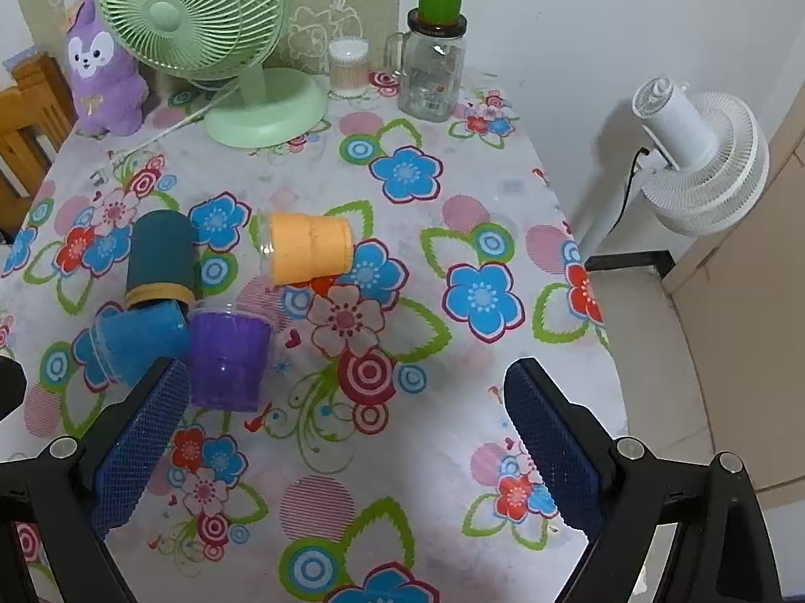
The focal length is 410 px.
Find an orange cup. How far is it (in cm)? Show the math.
Location: (302, 248)
Edges: (302, 214), (310, 280)
Size in the image = √((310 − 302)² + (280 − 214)²) = 66 px
True size ≈ 5.7 cm
Distance from the camera = focal length × true size / size in the image = 410 × 5.7 / 66 = 35.4 cm
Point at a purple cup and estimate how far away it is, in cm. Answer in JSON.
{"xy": [229, 338], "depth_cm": 28.7}
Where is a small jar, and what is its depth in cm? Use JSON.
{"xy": [347, 54], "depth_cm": 50.1}
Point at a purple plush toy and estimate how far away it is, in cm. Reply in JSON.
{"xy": [108, 87], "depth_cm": 47.5}
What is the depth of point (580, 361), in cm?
32.2
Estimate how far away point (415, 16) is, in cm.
42.1
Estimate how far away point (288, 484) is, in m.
0.279
